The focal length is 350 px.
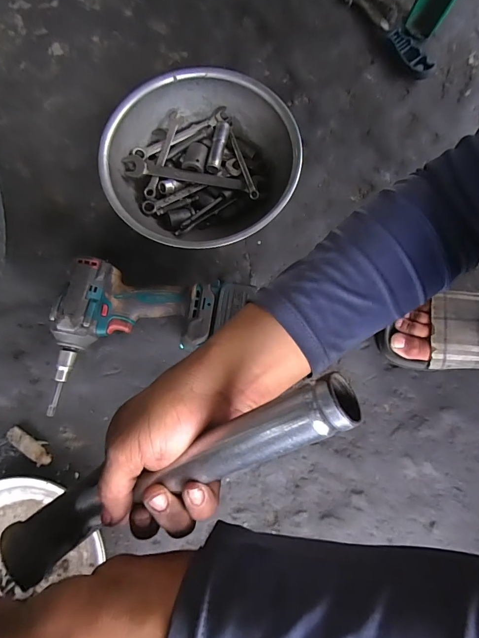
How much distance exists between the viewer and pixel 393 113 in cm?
58.7

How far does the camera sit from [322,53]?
594mm

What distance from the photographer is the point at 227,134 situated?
503 millimetres

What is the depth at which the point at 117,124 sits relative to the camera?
461mm

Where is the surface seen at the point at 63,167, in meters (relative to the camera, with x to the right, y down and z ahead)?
(-0.279, -0.241, 0.535)

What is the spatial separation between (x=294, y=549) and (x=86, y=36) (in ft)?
2.60

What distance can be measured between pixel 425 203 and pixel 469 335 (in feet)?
0.94

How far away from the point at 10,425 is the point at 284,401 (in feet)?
1.49

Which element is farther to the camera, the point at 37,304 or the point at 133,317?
the point at 37,304

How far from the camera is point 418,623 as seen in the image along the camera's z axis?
0.18 metres

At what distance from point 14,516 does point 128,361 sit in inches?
9.15

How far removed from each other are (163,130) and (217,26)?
0.24 m

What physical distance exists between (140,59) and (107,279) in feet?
1.39

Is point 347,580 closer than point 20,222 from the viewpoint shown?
Yes

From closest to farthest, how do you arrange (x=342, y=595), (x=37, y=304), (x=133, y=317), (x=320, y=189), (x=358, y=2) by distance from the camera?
(x=342, y=595)
(x=133, y=317)
(x=37, y=304)
(x=320, y=189)
(x=358, y=2)

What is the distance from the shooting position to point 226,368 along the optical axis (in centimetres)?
21.7

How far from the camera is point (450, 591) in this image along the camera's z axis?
0.19 meters

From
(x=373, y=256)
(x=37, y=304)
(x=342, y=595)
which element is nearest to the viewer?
(x=342, y=595)

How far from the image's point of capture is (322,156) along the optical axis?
55.8cm

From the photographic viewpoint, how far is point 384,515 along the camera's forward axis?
1.603ft

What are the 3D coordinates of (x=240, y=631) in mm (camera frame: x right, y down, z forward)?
(0, 149, 181)

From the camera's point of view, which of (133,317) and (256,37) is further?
(256,37)

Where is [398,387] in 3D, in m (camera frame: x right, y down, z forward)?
(0.223, 0.094, 0.514)
